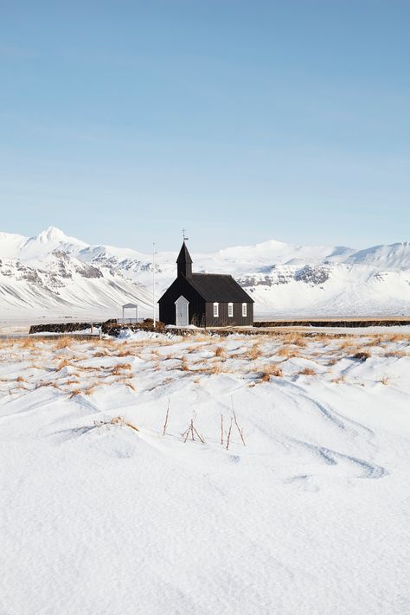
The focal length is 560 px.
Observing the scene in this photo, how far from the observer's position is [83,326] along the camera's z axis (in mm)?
45438

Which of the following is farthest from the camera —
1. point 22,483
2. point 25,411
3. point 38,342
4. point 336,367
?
point 38,342

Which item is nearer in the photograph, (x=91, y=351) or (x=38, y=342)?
(x=91, y=351)

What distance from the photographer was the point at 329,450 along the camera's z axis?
5977 millimetres

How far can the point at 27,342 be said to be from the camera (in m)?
17.0

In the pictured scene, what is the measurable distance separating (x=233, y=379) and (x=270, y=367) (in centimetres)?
121

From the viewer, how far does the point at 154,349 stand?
542 inches

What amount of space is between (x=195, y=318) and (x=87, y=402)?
43.3m

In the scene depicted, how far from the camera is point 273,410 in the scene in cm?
729

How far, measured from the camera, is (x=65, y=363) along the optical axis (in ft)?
35.7

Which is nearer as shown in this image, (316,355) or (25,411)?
(25,411)

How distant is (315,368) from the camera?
995 centimetres

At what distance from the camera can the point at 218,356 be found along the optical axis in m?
11.8

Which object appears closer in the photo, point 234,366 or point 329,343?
point 234,366

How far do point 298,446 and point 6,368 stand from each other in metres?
7.42

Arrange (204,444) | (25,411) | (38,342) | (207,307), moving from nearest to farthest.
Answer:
(204,444)
(25,411)
(38,342)
(207,307)

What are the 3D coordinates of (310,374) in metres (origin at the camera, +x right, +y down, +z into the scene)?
(1.71, 1.08, 9.16)

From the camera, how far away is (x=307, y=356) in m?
11.6

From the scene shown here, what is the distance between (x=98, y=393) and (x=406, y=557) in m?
5.65

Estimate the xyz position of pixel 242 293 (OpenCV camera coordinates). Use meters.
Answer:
(3.66, -1.35, 54.88)

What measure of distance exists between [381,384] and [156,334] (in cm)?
1893

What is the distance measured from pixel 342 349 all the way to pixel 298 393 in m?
4.96

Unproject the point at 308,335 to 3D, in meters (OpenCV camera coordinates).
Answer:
(4.76, 1.28, 25.97)
